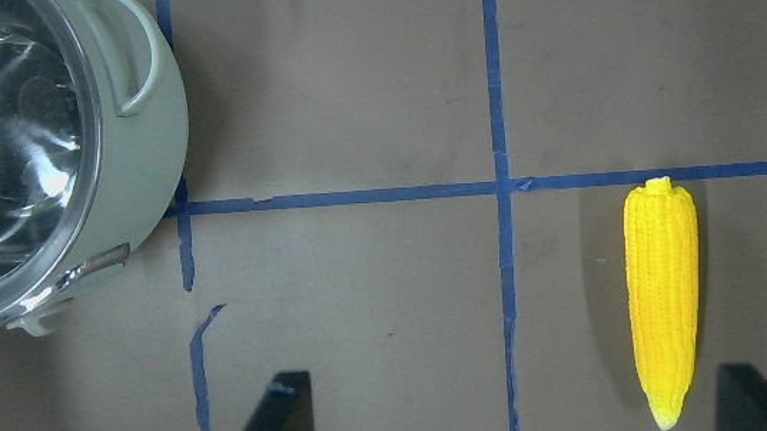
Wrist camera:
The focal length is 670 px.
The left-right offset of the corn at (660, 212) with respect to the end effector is 0.123m right.
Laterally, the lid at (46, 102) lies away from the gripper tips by 0.302m left.
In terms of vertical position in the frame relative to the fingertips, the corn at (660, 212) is further up.
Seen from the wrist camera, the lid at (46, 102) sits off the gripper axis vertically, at 0.055m up.
